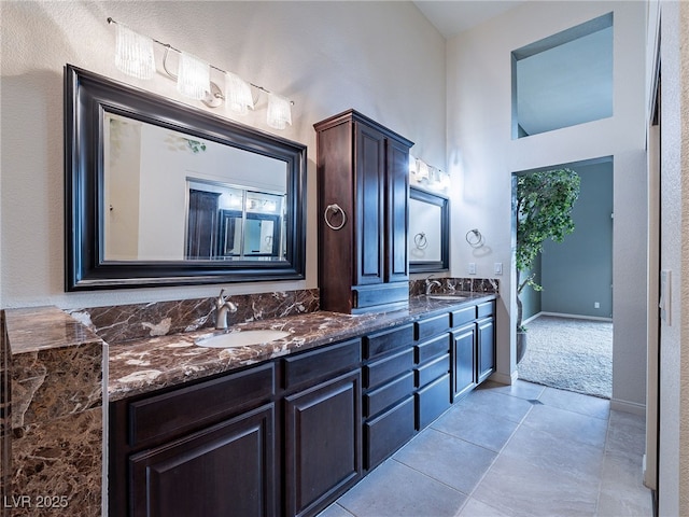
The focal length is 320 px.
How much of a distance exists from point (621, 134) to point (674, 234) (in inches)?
110

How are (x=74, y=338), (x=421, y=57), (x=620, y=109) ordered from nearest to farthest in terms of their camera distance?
(x=74, y=338)
(x=620, y=109)
(x=421, y=57)

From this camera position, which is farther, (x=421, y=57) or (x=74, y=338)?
(x=421, y=57)

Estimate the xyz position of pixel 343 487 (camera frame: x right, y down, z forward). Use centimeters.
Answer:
(0, 116, 160)

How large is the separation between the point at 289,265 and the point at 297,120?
0.98m

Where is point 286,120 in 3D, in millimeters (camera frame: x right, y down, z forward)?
(-354, -851, 1945)

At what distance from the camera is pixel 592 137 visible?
2.76 meters

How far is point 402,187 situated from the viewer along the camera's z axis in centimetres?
250

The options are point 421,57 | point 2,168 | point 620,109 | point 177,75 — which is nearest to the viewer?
point 2,168

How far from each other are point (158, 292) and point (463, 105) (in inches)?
140

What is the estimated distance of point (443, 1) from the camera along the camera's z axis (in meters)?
3.15

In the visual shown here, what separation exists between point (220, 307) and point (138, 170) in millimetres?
749

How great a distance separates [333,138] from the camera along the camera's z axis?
2131 mm

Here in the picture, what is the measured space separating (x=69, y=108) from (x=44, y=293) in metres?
0.73

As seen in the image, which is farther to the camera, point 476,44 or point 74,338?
point 476,44

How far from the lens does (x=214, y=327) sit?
1656mm

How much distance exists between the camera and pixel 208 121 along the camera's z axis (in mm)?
1654

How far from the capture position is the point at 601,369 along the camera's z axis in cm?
348

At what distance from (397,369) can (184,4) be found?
7.56ft

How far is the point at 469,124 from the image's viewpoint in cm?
349

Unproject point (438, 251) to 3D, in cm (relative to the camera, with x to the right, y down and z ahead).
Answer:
(102, -8, 341)

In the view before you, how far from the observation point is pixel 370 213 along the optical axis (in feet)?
7.14

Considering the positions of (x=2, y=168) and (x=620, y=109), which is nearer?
(x=2, y=168)
